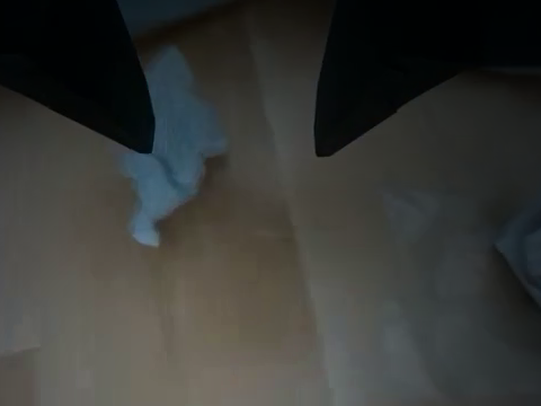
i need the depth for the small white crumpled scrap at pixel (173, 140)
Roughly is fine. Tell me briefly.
It's roughly 5 in from the lens.
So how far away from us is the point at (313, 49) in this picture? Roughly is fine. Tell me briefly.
That's 6 in.
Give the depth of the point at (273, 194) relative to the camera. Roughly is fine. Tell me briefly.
The depth is 5 in.
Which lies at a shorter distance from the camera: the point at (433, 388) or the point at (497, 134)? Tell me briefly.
That's the point at (433, 388).
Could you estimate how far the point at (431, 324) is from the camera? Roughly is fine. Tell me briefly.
The camera is 5 in from the point at (431, 324).
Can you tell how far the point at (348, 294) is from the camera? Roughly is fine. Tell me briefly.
Roughly 5 in.
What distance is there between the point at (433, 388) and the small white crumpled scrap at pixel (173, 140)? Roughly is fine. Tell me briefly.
5 in or so.
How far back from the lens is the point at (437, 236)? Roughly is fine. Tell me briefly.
Its depth is about 5 in.
